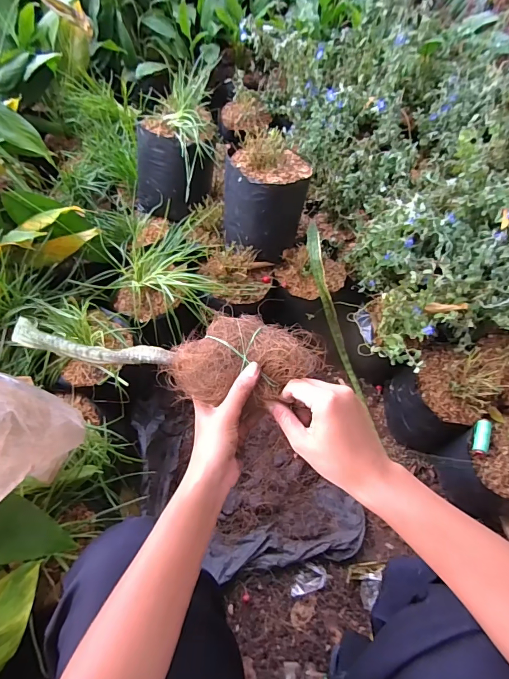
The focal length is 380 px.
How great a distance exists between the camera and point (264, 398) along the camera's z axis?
1.190 ft

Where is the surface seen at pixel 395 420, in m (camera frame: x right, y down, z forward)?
(0.276, 0.158, 0.751)

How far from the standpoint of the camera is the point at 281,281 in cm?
76.3

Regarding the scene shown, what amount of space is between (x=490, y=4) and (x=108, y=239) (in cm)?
145.6

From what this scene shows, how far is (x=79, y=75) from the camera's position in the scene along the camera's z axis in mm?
940

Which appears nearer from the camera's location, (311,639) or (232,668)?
(232,668)

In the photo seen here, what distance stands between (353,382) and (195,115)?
23.79 inches

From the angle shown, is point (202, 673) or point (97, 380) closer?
point (202, 673)

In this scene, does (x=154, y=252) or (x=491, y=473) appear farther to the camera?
(x=154, y=252)

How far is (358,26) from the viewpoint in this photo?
104.2cm

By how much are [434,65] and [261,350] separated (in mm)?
1019

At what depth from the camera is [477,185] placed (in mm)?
744

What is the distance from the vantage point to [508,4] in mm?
1249

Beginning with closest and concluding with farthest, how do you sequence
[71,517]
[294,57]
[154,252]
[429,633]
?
1. [429,633]
2. [71,517]
3. [154,252]
4. [294,57]

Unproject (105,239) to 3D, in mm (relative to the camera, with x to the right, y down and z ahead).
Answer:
(-289, -194, 747)

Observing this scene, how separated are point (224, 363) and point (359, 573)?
1.674 feet

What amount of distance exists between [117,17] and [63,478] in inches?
46.35

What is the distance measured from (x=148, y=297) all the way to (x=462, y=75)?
91.5 centimetres

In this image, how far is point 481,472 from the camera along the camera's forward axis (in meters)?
0.601

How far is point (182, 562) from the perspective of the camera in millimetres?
318

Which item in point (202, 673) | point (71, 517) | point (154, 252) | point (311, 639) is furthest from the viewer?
point (154, 252)

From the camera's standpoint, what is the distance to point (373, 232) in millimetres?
722

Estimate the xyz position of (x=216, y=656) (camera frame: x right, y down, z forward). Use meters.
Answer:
(-0.037, 0.314, 0.381)
